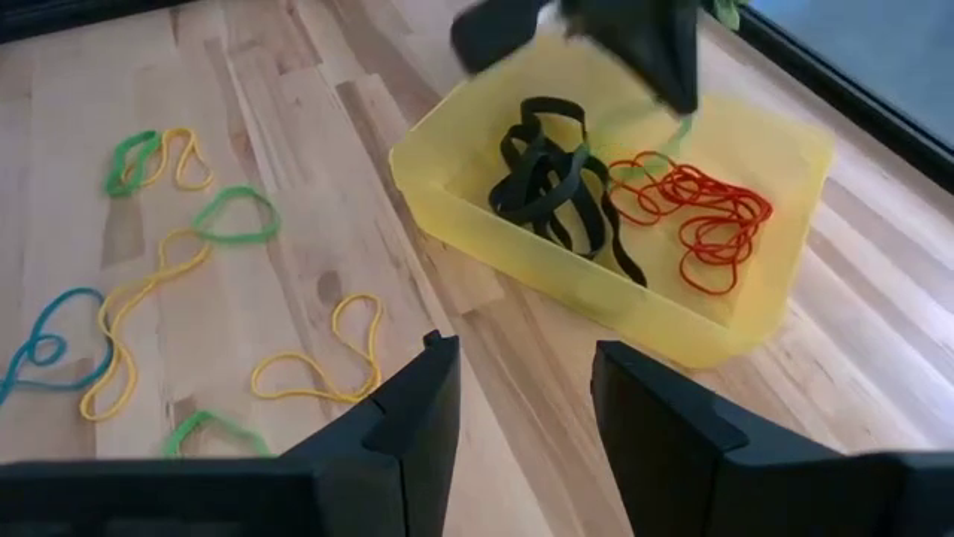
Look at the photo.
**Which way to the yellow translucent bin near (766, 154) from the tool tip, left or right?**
Right.

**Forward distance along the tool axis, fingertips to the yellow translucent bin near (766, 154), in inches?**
11.6 inches.

